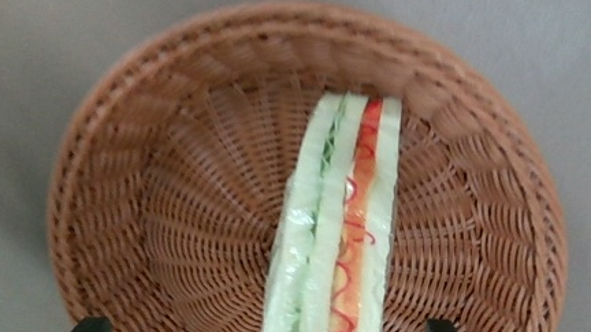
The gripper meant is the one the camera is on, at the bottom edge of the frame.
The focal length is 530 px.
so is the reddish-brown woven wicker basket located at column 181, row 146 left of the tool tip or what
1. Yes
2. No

1.

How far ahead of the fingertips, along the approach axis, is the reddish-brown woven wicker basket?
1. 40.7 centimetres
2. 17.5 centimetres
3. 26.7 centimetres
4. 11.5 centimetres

2.

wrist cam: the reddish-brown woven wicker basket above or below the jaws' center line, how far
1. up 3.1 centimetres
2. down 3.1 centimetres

1.

